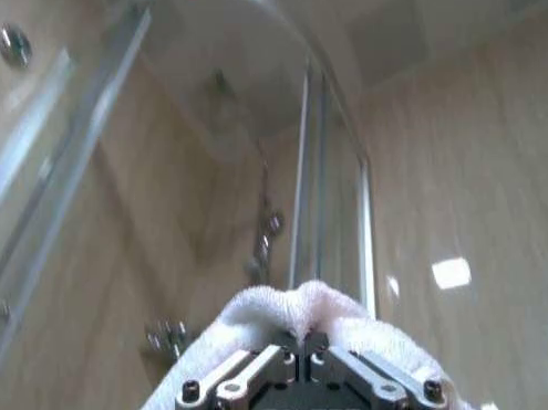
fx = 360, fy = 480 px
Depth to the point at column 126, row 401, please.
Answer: The camera is separated from the point at column 126, row 401 by 1.16 m.
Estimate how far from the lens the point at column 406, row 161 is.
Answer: Judging by eye, the point at column 406, row 161 is 1.25 m from the camera.
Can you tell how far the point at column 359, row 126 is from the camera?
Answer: The point at column 359, row 126 lies at roughly 1.44 m from the camera.
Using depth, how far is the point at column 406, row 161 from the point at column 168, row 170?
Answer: The Euclidean distance from the point at column 406, row 161 to the point at column 168, row 170 measures 0.93 m.
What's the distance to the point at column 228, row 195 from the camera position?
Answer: The camera is separated from the point at column 228, row 195 by 1.63 m.
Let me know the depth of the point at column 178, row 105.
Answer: The range from the camera to the point at column 178, row 105 is 1.60 m.
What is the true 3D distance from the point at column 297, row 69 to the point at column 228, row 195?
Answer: The direct distance between the point at column 297, row 69 and the point at column 228, row 195 works out to 0.51 m.
